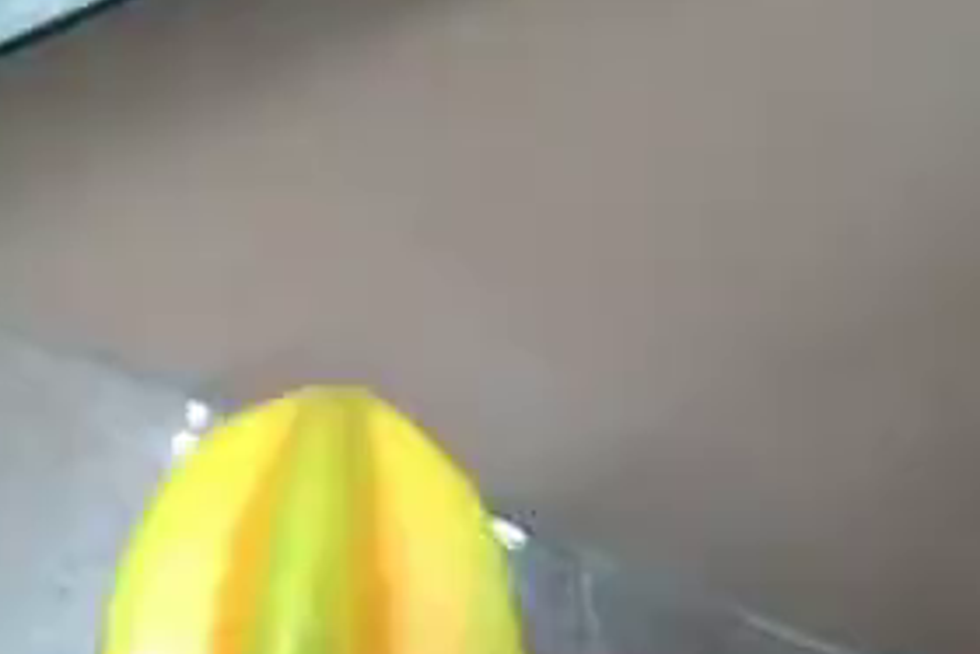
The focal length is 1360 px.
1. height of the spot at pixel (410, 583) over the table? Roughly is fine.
Roughly 201 millimetres.
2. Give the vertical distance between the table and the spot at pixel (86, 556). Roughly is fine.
Roughly 148 millimetres.
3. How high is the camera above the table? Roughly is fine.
Roughly 414 millimetres.
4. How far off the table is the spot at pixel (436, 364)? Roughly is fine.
Roughly 0 millimetres.
